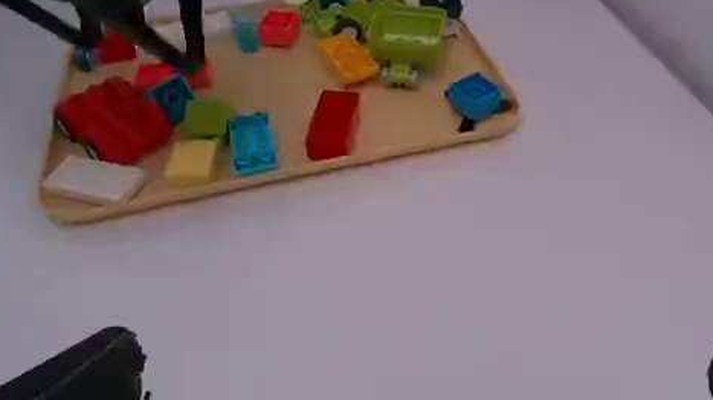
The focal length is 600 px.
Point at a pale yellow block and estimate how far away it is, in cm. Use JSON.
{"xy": [191, 161], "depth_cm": 44.3}
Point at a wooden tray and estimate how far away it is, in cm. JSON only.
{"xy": [280, 81], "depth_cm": 54.8}
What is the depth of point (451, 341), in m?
0.360
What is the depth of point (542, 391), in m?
0.337
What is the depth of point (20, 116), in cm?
50.9
